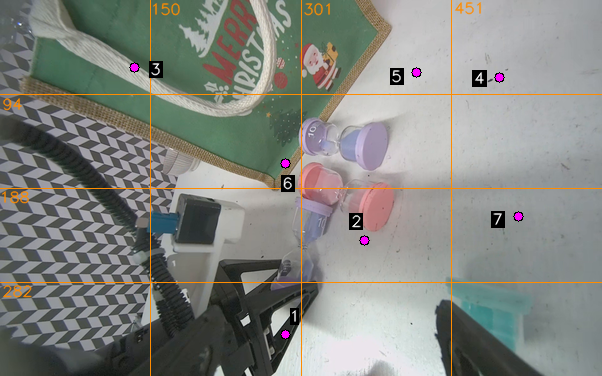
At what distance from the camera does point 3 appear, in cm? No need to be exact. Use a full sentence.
As far as I can tell, point 3 is 17 cm from the camera.
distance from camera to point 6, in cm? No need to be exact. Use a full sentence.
The distance from the camera to point 6 is 33 cm.
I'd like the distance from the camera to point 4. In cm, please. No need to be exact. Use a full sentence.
The range from the camera to point 4 is 17 cm.
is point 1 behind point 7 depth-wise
Yes.
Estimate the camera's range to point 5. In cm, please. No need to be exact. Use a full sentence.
Along the camera's viewing axis, point 5 is 23 cm out.
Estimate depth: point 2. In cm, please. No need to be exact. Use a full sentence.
In camera coordinates, point 2 has a depth of 21 cm.
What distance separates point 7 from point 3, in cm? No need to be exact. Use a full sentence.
Point 7 and point 3 are 30 cm apart.
